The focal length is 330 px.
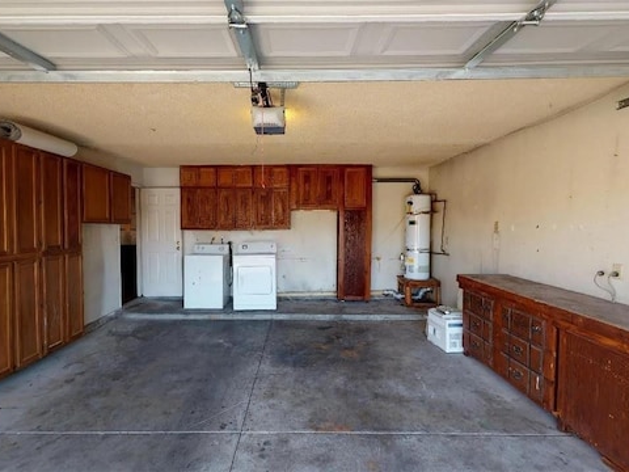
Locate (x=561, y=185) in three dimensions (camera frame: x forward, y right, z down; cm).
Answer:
(287, 203, -42)

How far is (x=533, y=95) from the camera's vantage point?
2.46m

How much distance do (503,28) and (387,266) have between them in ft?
14.9

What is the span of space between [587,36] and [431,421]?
2349 mm

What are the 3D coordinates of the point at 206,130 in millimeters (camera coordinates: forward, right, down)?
(3189, -1076, -1038)

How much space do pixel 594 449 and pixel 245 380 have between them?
2.36 metres

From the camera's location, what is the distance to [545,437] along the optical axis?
2.18 m

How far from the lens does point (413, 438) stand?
211 centimetres

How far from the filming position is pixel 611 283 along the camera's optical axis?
2.42m

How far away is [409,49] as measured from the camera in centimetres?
171

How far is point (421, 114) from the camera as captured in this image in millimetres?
2832

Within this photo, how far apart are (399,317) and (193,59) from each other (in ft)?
13.2

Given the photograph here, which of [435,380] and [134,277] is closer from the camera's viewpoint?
[435,380]

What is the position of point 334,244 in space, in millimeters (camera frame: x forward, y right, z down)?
(5755, 323, 146)

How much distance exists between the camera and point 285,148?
4093 millimetres

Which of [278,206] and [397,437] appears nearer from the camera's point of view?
[397,437]

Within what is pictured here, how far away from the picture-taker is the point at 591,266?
2.59 m

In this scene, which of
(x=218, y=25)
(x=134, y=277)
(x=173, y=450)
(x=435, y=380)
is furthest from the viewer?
(x=134, y=277)

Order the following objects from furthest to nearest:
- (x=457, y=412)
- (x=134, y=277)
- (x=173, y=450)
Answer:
(x=134, y=277)
(x=457, y=412)
(x=173, y=450)

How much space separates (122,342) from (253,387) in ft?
6.34

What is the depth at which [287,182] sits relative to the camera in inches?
209

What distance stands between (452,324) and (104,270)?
4394 mm

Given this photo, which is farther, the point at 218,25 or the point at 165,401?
the point at 165,401
